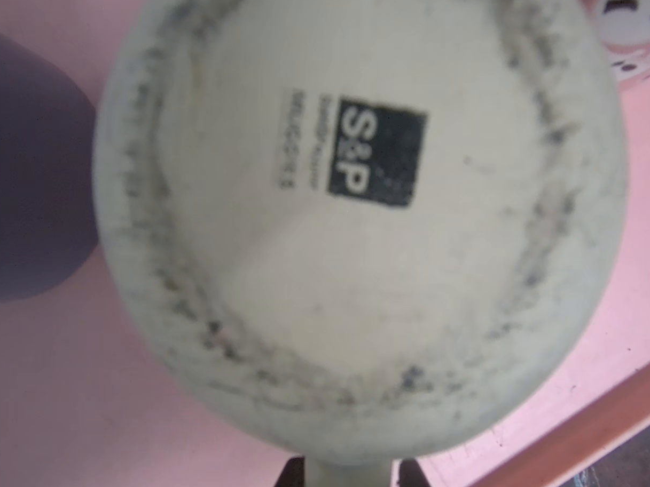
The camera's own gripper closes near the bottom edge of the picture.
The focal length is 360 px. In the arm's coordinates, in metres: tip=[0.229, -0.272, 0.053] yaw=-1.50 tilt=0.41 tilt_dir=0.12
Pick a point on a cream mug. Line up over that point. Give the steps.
Cream mug: pixel (290, 98)
Where the gripper would land: (355, 485)
Gap right in the image ≈ -0.008 m
Gap up in the image ≈ 0.075 m
Image right, in the arm's axes = (cos(yaw), sin(yaw)) = (cos(-1.50), sin(-1.50)) = (0.071, -0.997)
Image up, in the arm's axes = (-sin(yaw), cos(yaw)) = (0.997, 0.071)
Move = gap right × image right + gap up × image up = -0.008 × (0.071, -0.997) + 0.075 × (0.997, 0.071) = (0.074, 0.013) m
Goal = tip + move = (0.229, -0.272) + (0.074, 0.013) = (0.303, -0.259) m
Distance to move = √(0.074² + 0.013²) = 0.075 m
Lined up to begin with (within 0.02 m)? 0.075 ≥ 0.02, so no
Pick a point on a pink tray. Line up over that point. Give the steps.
Pink tray: pixel (48, 479)
Where the gripper would land: (355, 485)
Gap right in the image ≈ -0.123 m
Gap up in the image ≈ -0.026 m
Image right, in the arm's axes = (cos(yaw), sin(yaw)) = (cos(-1.50), sin(-1.50)) = (0.071, -0.997)
Image up, in the arm's axes = (-sin(yaw), cos(yaw)) = (0.997, 0.071)
Move = gap right × image right + gap up × image up = -0.123 × (0.071, -0.997) + (-0.026) × (0.997, 0.071) = (-0.035, 0.121) m
Goal = tip + move = (0.229, -0.272) + (-0.035, 0.121) = (0.194, -0.151) m
Distance to move = √((-0.035)² + 0.121²) = 0.126 m
Lined up to begin with (within 0.02 m)? 0.126 ≥ 0.02, so no
